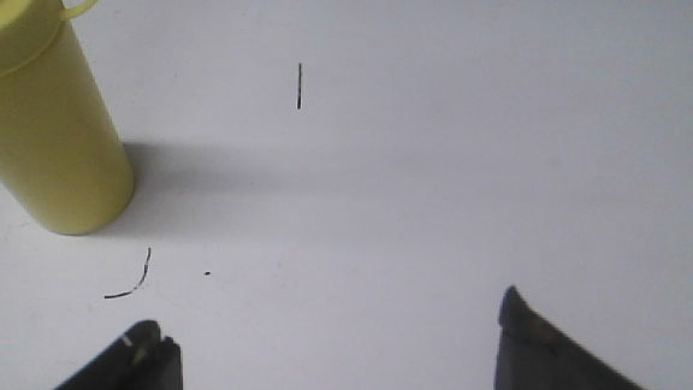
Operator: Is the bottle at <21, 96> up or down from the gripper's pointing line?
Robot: Up
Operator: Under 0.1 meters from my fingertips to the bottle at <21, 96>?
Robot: No
